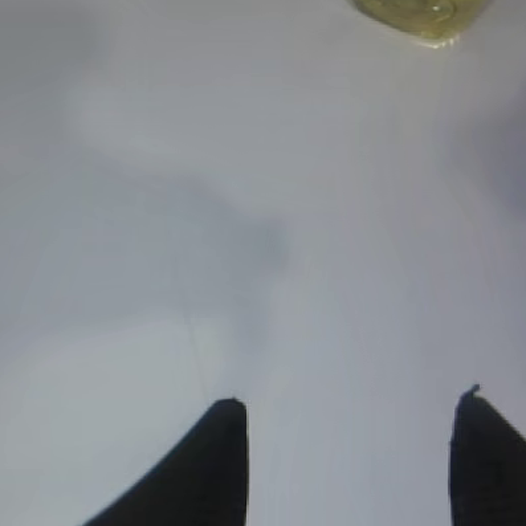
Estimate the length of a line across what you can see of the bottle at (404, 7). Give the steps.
Actual size ≈ 5.4 cm
Endpoints: (359, 7), (481, 7)
Size in the image = 481 − 359 = 122 px
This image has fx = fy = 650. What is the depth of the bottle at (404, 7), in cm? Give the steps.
Depth = focal length × actual size ÷ size in the image = 650 × 5.4 ÷ 122 = 28.8 cm
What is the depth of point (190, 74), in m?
0.295
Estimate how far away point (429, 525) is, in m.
0.293
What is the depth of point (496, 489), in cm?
9.1
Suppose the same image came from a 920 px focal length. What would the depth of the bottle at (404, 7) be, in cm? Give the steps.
Depth = focal length × actual size ÷ size in the image = 920 × 5.4 ÷ 122 = 40.7 cm
